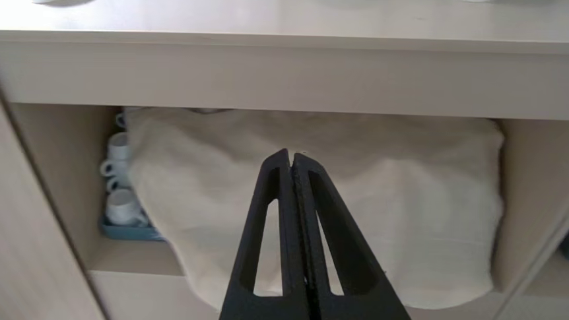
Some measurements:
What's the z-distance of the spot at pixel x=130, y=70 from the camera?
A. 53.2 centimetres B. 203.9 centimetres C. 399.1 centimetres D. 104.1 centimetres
A
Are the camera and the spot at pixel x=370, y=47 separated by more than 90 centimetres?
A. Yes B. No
B
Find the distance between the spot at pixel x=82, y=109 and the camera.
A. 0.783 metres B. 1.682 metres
A
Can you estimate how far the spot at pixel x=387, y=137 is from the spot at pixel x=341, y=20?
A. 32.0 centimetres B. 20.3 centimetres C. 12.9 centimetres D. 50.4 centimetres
A
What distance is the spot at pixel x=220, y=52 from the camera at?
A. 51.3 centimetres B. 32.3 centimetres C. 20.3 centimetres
A
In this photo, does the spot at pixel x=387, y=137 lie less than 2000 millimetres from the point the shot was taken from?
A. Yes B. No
A
